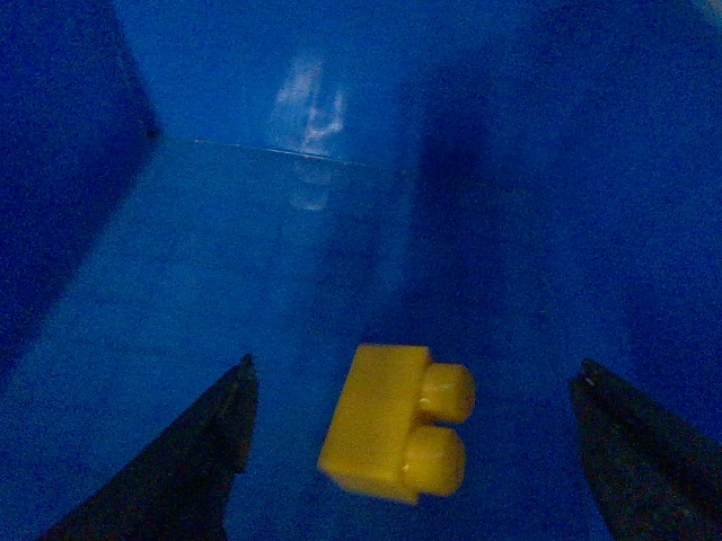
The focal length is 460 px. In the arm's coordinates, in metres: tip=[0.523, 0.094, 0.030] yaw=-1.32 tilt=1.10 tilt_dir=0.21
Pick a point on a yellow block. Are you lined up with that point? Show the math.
Yellow block: pixel (395, 423)
Where the gripper would land if it went straight down: (380, 465)
Offset right in the image ≈ 0.006 m
Offset up in the image ≈ 0.016 m
Image right, in the arm's axes = (cos(yaw), sin(yaw)) = (cos(-1.32), sin(-1.32)) = (0.248, -0.969)
Image up, in the arm's axes = (-sin(yaw), cos(yaw)) = (0.969, 0.248)
Move = offset right · image right + offset up · image up = 0.006 · (0.248, -0.969) + 0.016 · (0.969, 0.248) = (0.017, -0.002) m
New position = tip + move = (0.523, 0.094) + (0.017, -0.002) = (0.540, 0.092) m
Length of the move = √(0.017² + (-0.002)²) = 0.017 m
Lined up (within 0.02 m)? 0.017 < 0.02, so yes
